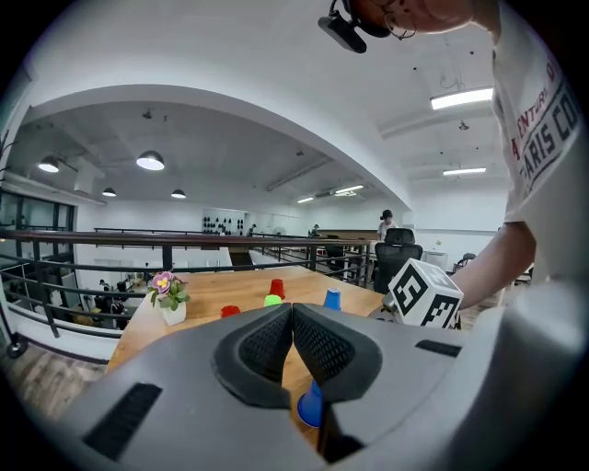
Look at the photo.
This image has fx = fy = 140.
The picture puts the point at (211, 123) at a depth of 2.27 m.
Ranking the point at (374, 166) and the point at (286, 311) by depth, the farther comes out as the point at (374, 166).
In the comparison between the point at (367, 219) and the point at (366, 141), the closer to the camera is the point at (366, 141).
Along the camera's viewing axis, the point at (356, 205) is 5.31 m out.
